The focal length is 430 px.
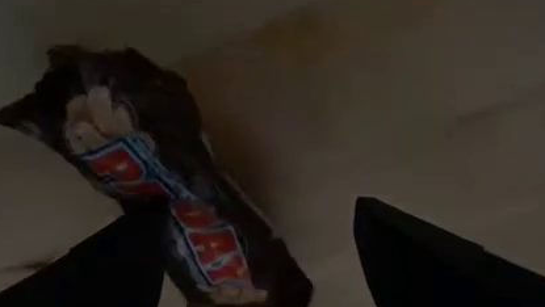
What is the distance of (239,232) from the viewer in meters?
0.106

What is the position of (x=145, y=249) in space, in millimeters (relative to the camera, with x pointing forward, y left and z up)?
(79, 24, -18)

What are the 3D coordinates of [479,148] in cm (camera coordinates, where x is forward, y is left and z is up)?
(15.2, -7.0, 0.2)

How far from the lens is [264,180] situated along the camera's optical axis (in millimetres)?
144

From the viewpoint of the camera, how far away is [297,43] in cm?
11.8

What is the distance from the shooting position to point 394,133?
14.2 centimetres

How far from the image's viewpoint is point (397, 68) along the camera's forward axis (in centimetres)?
12.8

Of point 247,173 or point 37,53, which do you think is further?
point 247,173

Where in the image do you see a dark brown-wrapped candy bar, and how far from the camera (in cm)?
[164, 196], 9.7 cm

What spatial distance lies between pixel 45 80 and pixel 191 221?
0.150 ft

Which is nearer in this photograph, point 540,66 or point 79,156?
point 79,156

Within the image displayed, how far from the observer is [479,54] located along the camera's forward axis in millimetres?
131

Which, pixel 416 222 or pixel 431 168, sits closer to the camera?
pixel 416 222

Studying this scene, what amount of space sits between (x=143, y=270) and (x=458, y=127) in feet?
0.367

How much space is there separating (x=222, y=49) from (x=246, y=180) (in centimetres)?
4.7

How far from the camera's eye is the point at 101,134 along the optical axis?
87 mm

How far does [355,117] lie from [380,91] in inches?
0.43

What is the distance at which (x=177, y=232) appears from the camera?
0.336ft
